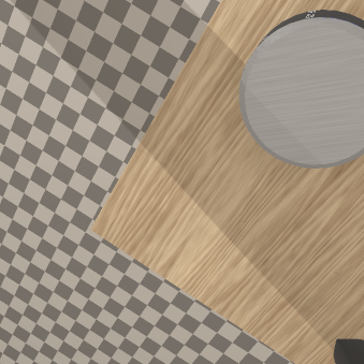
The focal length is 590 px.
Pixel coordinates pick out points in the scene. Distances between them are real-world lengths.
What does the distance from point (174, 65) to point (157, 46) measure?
1.6 centimetres

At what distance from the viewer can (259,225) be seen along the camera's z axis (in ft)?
1.34

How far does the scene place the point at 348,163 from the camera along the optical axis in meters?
0.38

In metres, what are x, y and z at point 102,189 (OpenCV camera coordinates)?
(-0.058, 0.005, 0.431)

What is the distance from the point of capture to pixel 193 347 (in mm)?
469

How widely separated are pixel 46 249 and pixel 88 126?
11.7 centimetres

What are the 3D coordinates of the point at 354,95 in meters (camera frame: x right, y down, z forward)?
(0.092, -0.046, 0.323)

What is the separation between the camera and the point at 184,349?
0.47m

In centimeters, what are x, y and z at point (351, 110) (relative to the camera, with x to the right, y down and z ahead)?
(9.1, -3.8, 32.7)

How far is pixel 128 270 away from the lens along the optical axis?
0.46 m

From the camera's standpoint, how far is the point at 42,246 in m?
0.47

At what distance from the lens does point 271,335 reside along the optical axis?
44.4 cm

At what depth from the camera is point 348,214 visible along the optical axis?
389mm

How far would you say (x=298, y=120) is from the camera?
337 millimetres
